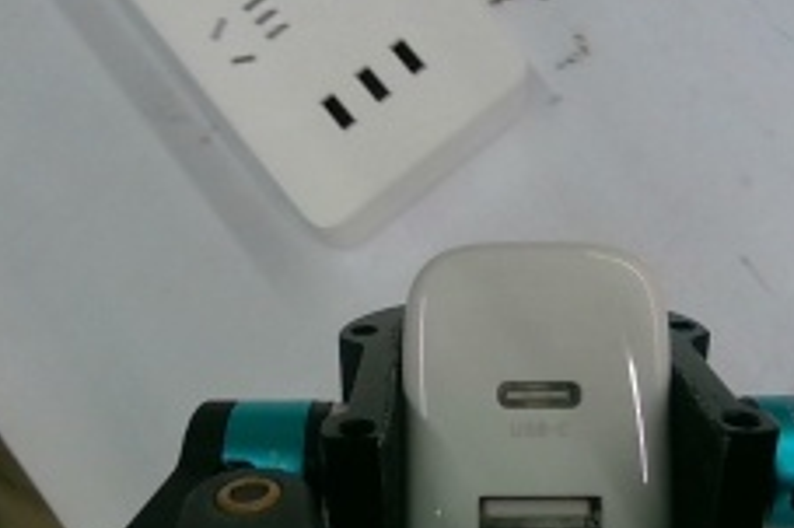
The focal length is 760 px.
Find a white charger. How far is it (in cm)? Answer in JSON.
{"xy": [536, 316], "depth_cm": 9.0}
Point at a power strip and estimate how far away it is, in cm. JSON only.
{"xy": [358, 71], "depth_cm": 23.8}
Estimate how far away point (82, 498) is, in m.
0.259
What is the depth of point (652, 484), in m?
0.088
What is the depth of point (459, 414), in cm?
8.9
